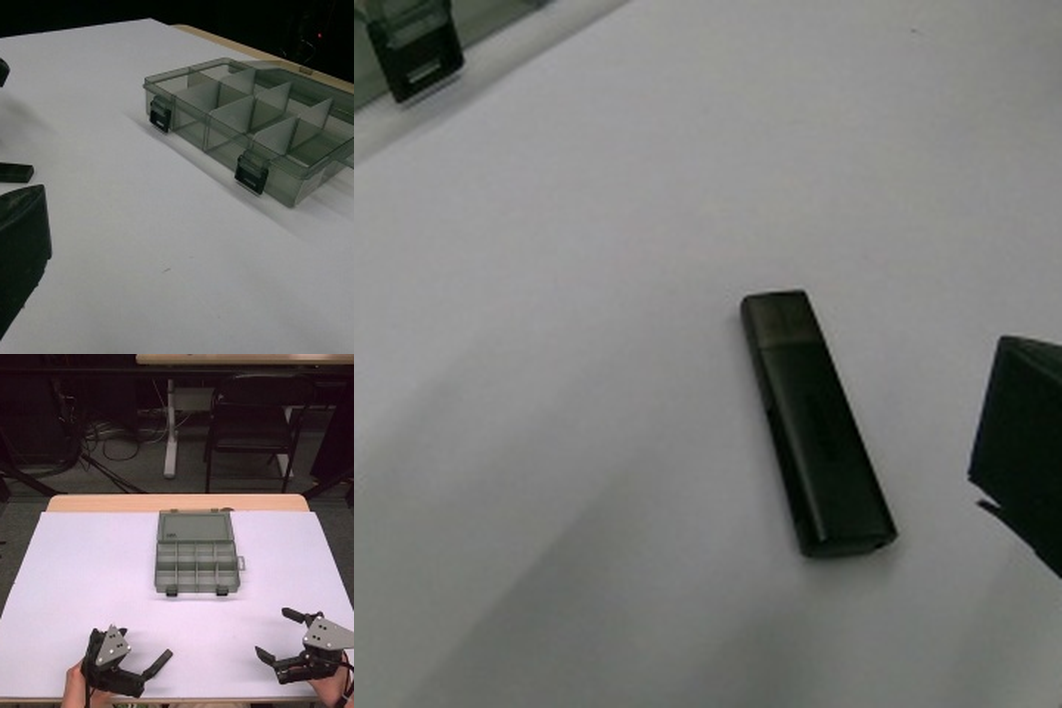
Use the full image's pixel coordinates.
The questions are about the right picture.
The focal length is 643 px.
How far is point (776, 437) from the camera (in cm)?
13.6
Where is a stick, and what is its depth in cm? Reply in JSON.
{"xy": [816, 428], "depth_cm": 13.4}
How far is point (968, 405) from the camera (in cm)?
14.7
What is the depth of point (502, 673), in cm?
11.7
